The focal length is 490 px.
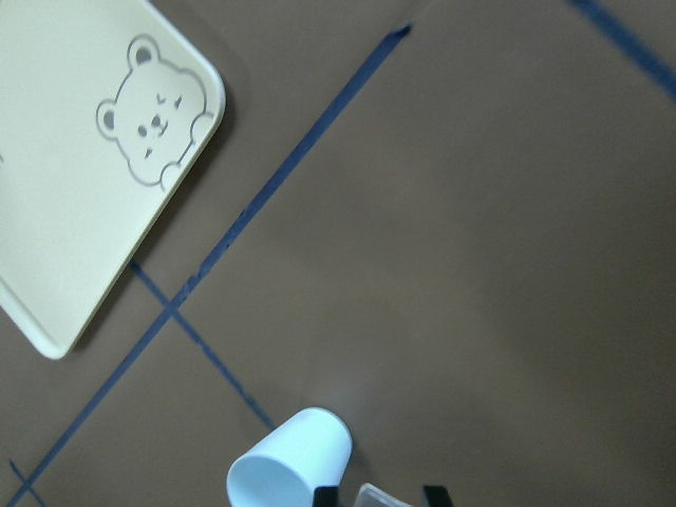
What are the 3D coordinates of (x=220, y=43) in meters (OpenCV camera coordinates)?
(-0.089, -0.156, 0.366)

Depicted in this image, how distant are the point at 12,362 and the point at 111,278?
0.238 m

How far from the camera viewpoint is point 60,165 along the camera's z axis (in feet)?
1.525

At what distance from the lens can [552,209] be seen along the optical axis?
30.0 cm

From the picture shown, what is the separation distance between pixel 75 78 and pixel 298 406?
1.144 ft

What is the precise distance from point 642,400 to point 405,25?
27.9 centimetres

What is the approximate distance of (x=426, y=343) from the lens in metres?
0.355

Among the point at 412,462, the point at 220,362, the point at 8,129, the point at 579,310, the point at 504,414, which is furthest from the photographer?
the point at 8,129

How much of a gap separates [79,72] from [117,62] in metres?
0.047

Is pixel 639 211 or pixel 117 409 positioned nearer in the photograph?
pixel 639 211

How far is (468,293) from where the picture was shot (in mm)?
334

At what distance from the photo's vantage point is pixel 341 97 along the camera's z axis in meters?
0.338

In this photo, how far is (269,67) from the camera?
1.164 feet

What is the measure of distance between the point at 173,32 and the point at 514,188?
0.926ft

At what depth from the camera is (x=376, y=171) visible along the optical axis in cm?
34.0

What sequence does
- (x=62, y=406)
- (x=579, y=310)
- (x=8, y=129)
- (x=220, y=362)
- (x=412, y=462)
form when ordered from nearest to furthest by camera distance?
(x=579, y=310), (x=412, y=462), (x=220, y=362), (x=8, y=129), (x=62, y=406)

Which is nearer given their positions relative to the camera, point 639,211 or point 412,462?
point 639,211

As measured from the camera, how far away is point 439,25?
30.3 cm

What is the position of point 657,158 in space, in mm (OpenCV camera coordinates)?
(178, -52, 272)

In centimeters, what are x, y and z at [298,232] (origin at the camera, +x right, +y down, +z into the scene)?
(-3.2, -1.5, 37.7)

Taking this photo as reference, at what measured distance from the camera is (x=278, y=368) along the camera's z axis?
0.416 m

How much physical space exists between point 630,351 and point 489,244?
10.6cm

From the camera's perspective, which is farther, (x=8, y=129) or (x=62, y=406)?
(x=62, y=406)
